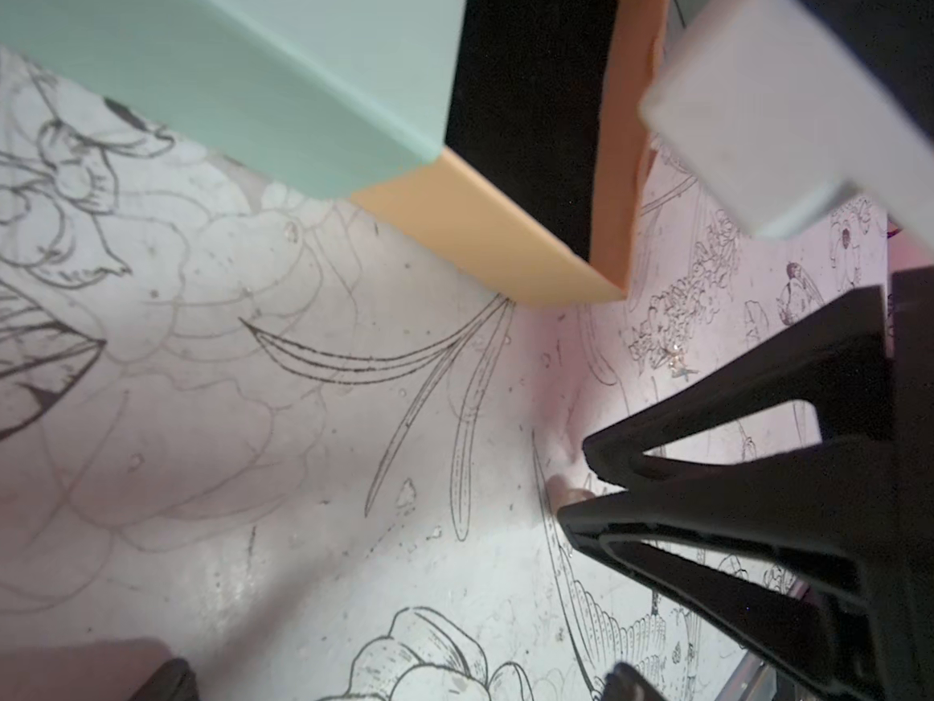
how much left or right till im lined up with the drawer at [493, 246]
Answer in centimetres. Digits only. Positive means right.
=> +2.0
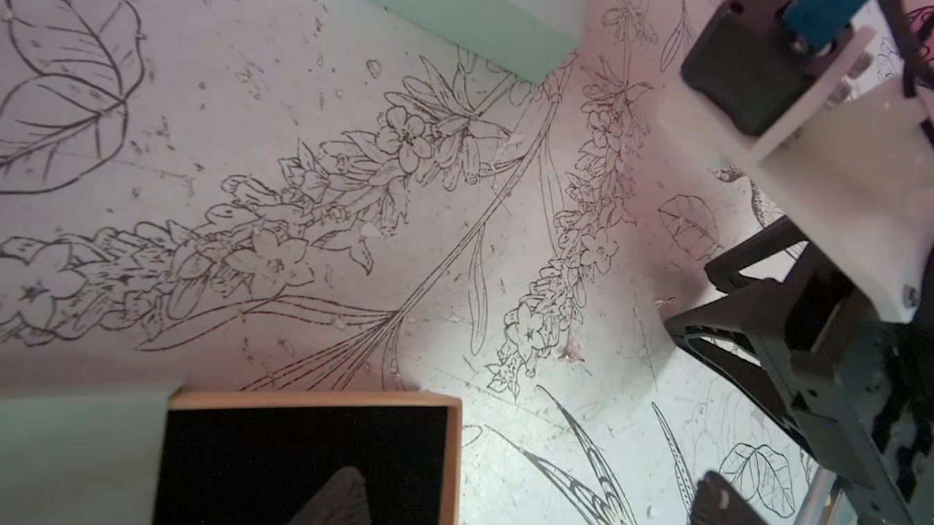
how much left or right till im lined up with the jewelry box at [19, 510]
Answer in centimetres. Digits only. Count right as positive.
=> -9.5
